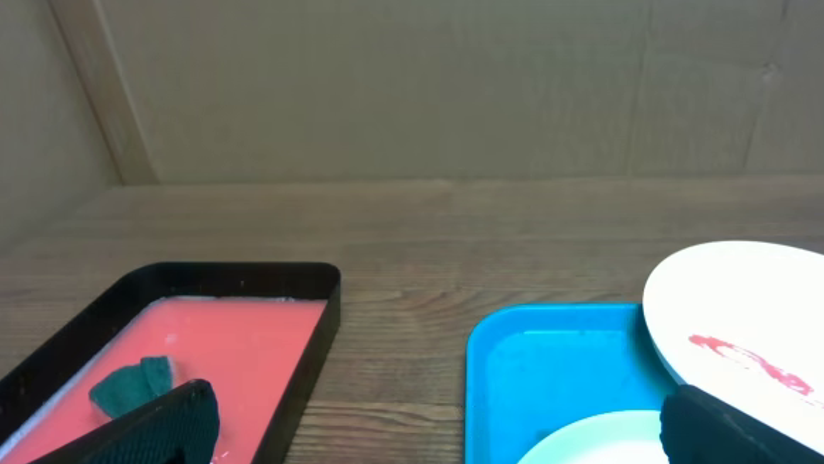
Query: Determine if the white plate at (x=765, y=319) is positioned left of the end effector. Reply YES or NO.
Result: NO
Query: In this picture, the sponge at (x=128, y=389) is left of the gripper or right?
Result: left
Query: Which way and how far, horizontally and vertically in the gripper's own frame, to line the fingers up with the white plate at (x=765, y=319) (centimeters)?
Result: right 23.4 cm, down 12.3 cm
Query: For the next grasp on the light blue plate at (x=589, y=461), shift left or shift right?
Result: right
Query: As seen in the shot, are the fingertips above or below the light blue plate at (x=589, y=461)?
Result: above
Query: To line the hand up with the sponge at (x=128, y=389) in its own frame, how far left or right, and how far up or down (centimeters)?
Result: left 19.8 cm, down 13.9 cm
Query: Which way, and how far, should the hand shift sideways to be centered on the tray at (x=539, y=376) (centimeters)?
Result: right 6.7 cm
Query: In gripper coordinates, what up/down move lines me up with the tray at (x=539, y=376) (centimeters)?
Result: down 14.5 cm
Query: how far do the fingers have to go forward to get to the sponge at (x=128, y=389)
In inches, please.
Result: 5.8 in
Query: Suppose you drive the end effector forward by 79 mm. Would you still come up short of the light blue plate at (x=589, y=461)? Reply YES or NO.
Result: YES
